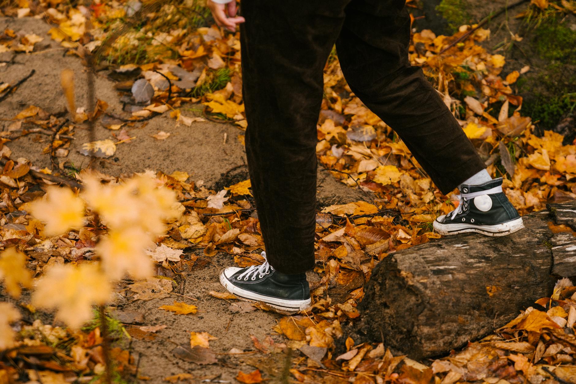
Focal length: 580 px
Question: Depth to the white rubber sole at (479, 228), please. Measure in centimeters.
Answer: The white rubber sole at (479, 228) sits about 182.3 cm away.

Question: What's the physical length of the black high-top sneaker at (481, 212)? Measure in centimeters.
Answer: 25.0 cm, roughly.

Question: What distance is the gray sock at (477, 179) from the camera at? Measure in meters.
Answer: Approximately 1.813 m.

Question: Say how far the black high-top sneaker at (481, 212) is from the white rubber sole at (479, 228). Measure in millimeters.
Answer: Looks like 56 mm.

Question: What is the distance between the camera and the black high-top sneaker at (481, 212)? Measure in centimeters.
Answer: The depth is 180.2 cm.

